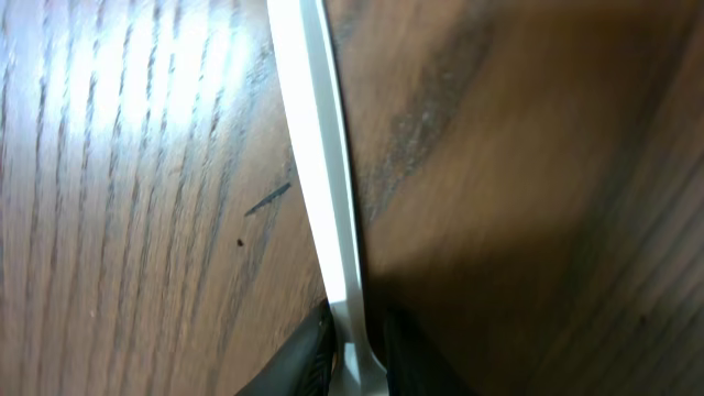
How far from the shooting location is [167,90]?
7.8 cm

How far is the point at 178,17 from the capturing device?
74 mm

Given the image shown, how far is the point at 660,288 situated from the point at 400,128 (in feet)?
0.267

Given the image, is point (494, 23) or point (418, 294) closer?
point (494, 23)

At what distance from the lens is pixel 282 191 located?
3.33 inches

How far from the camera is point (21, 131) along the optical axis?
0.081 meters

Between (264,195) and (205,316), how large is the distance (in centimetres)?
3.9

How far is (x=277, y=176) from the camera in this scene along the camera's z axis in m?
0.083

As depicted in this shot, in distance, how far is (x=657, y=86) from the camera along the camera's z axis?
3.04 inches

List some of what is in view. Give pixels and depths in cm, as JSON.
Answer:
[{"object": "grained table", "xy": [133, 220], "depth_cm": 8.8}]

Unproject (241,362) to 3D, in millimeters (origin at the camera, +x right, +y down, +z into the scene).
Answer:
(-32, 47, 101)

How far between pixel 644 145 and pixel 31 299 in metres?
0.160

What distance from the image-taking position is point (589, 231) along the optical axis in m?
0.088

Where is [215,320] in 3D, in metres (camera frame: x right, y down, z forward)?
(-0.038, 0.033, 0.097)

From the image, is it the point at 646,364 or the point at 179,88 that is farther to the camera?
the point at 646,364

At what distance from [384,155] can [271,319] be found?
0.054 metres

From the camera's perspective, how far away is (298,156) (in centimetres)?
8.1
